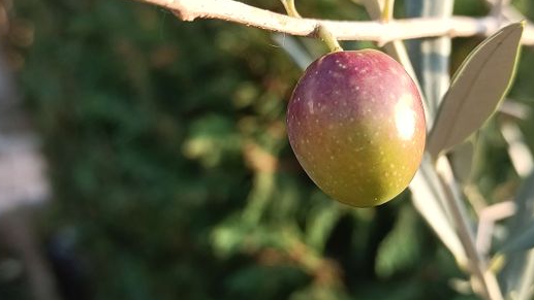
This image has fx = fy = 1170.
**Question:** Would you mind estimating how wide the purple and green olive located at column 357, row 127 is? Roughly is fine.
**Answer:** 2 cm

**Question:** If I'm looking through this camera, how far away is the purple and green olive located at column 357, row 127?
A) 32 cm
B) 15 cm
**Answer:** B

